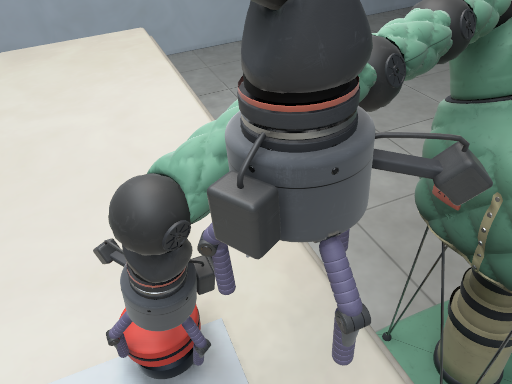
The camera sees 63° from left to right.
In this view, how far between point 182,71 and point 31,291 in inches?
131.52

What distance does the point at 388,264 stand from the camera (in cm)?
176.3

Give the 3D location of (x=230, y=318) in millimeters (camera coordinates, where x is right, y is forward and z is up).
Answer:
(-40, 665, -200)

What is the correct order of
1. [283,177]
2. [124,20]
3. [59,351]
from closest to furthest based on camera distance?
[283,177], [59,351], [124,20]

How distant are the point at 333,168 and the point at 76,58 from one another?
1.888 m

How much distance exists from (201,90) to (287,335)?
302.6 cm

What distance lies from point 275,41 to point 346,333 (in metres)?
0.159

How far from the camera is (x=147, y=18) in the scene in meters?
3.964

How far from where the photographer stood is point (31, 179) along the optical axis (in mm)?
1045

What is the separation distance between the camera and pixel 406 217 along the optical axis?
1.991 m

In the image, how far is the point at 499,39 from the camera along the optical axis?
28.48 inches

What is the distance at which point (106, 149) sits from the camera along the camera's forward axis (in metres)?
1.140

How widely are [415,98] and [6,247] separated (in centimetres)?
282.8

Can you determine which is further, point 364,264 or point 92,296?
point 364,264

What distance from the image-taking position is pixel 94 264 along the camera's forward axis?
2.579 ft

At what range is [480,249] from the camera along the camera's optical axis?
754 millimetres

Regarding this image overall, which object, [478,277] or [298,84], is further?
[478,277]

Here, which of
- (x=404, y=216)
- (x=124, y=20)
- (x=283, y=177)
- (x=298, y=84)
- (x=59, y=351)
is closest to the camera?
(x=298, y=84)

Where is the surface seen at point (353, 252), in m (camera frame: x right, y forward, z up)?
(0.426, 1.834, -0.265)

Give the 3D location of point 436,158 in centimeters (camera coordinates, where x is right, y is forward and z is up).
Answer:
(10.6, 24.5, 2.0)

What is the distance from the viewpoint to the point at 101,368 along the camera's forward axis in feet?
1.995

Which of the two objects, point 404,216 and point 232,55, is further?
point 232,55

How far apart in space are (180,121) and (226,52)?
10.312ft
